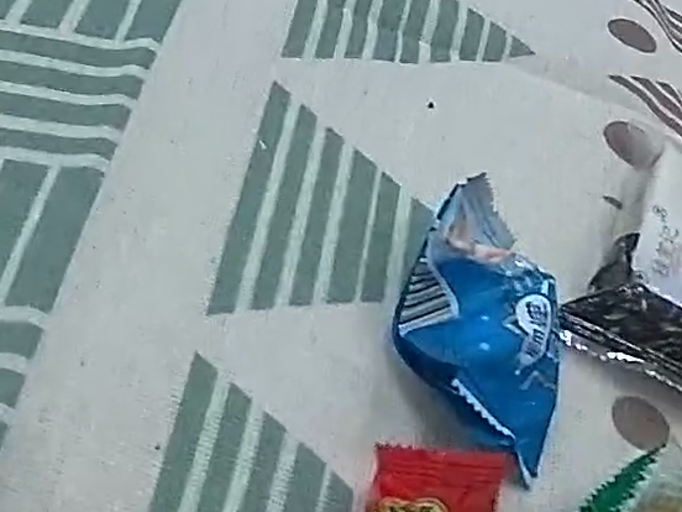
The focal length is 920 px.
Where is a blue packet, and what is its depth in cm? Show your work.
Position in the image: (479, 309)
Edge pixels: (423, 380), (555, 293)
Span in pixels = √((555 − 423)² + (380 − 293)²) = 158 px
True span ≈ 3.2 cm
Depth = focal length × true span / span in pixels = 920 × 3.2 / 158 = 18.6 cm
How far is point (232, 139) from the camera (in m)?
0.210
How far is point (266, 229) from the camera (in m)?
0.200
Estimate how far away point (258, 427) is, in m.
0.177
